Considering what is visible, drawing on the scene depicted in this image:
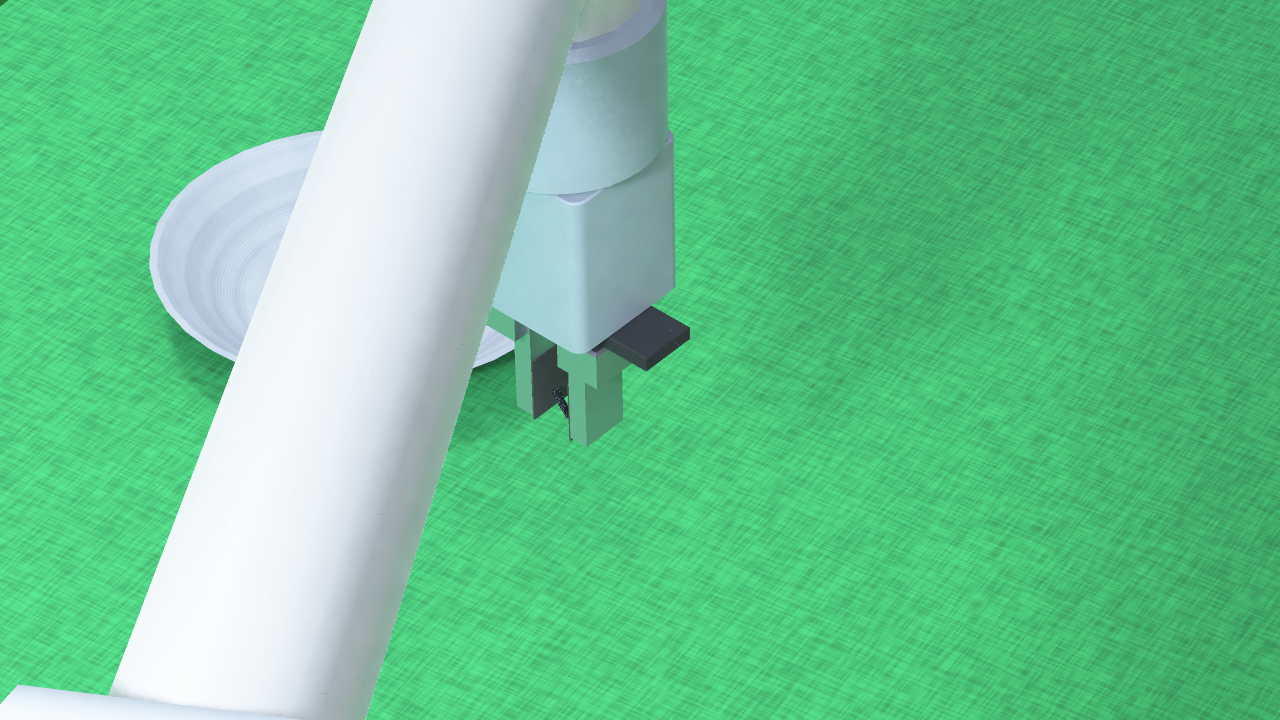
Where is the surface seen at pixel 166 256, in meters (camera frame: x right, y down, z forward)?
(-0.185, -0.040, 1.851)

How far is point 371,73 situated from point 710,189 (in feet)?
2.32

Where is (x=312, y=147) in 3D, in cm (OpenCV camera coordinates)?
(-13.2, -8.6, 191.1)

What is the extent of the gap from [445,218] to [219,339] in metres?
0.65

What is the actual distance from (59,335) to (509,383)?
0.584 ft

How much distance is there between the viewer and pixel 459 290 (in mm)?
1163

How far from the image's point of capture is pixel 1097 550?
1760 millimetres

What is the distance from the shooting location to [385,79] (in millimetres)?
1226

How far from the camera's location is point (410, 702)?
1.69 m

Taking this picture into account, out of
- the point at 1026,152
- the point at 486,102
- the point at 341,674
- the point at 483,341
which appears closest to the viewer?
the point at 341,674

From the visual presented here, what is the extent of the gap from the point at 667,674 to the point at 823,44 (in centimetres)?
40.6

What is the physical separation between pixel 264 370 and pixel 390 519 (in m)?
0.06

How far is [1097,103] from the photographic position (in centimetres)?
198.6

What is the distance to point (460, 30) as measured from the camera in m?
1.25

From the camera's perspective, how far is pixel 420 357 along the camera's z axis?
3.710ft

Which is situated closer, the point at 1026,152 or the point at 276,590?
the point at 276,590

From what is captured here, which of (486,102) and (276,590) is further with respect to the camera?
(486,102)

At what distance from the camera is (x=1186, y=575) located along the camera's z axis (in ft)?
5.74

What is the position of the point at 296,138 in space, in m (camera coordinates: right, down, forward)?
(-0.139, -0.089, 1.911)

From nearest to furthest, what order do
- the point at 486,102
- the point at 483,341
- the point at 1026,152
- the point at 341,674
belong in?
the point at 341,674 < the point at 486,102 < the point at 483,341 < the point at 1026,152

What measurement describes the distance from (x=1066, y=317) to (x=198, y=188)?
34.8 centimetres

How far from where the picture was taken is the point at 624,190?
148.7 cm
